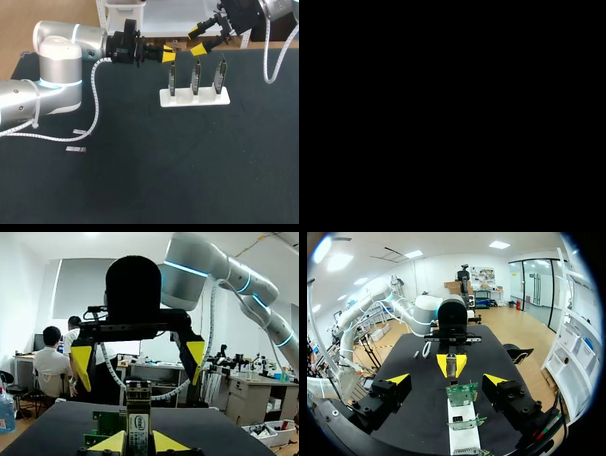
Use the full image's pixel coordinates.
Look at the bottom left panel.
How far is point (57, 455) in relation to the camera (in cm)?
30.1

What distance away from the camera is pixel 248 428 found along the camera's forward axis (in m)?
1.650

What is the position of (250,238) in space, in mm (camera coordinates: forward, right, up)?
(1858, 1367, 1464)

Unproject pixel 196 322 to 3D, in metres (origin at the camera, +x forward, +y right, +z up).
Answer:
(3.220, 0.854, 0.402)

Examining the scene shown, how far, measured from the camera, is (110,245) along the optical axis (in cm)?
259.0

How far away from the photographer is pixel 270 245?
1.829m

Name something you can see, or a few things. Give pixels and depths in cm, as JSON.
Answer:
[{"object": "module", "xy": [137, 423], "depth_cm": 10.5}]

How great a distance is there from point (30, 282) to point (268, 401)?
399.8cm

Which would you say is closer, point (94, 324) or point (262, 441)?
point (94, 324)

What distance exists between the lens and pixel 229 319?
3158 mm

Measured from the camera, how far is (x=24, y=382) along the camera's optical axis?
7.680 ft

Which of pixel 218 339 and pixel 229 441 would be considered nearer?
pixel 229 441

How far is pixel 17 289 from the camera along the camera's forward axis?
219.8 cm

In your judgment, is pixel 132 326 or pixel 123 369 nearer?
pixel 132 326

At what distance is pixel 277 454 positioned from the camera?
133.9 centimetres

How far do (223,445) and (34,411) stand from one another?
8.162 feet

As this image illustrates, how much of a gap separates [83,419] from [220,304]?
324.0cm

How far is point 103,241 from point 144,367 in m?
2.150
